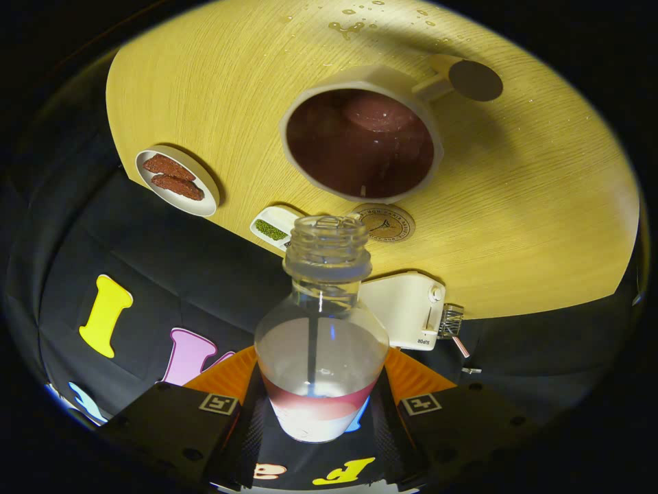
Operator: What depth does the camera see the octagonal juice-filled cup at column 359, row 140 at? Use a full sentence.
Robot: The estimated depth of the octagonal juice-filled cup at column 359, row 140 from the camera is 16.7 centimetres.
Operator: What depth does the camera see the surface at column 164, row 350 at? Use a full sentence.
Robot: The estimated depth of the surface at column 164, row 350 from the camera is 45.5 centimetres.
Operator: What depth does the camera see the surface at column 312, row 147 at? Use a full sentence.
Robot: The estimated depth of the surface at column 312, row 147 from the camera is 13.5 centimetres.
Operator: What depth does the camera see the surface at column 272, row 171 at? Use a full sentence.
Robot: The estimated depth of the surface at column 272, row 171 from the camera is 28.5 centimetres.
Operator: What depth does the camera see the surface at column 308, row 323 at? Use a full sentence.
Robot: The estimated depth of the surface at column 308, row 323 from the camera is 8.4 centimetres.
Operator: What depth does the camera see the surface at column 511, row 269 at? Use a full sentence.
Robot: The estimated depth of the surface at column 511, row 269 from the camera is 31.1 centimetres.
